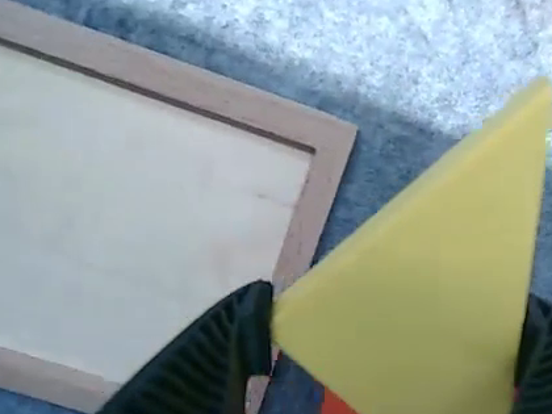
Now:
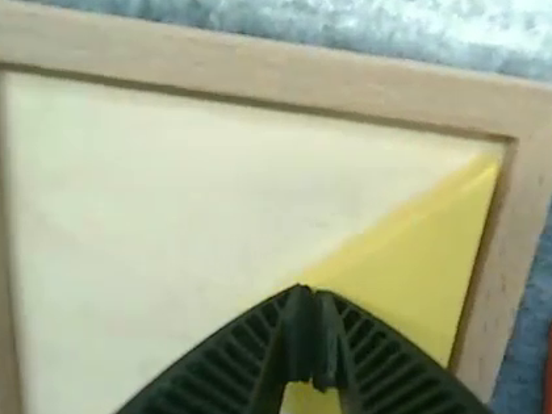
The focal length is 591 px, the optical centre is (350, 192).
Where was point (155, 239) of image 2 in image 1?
[61, 178]
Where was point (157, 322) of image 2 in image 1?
[50, 241]
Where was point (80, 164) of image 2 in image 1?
[19, 115]
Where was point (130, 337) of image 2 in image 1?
[28, 249]
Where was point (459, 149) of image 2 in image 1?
[281, 153]
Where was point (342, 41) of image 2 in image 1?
[215, 67]
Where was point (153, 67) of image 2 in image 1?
[83, 58]
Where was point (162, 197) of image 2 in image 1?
[72, 149]
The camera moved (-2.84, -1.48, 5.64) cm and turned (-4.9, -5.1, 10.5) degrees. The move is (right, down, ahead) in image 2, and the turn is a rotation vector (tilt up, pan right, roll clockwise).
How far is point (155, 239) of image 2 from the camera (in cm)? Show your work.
In image 1: (61, 178)
Lens distortion: small
Without the rotation = (61, 178) rotated by (4.9, 5.1, -10.5) degrees = (121, 175)
Disparity in y = 175 - 239 = -64 px
Pixels from centre = 175 - 192 = -17 px
Depth = (focal length * move down - pixels from centre * move ahead) / disparity = (591 * (-1.48) - (-17) * 5.64) / (-64) = (-874.68 - (-95.88)) / (-64) = -778.8 / (-64) = 12.2 cm
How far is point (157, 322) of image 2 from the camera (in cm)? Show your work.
In image 1: (50, 241)
Lens distortion: small
Without the rotation = (50, 241) rotated by (4.9, 5.1, -10.5) degrees = (124, 236)
Disparity in y = 236 - 322 = -86 px
Pixels from centre = 236 - 192 = 44 px
Depth = (focal length * move down - pixels from centre * move ahead) / disparity = (591 * (-1.48) - 44 * 5.64) / (-86) = (-874.68 - 248.16) / (-86) = -1122.84 / (-86) = 13.1 cm
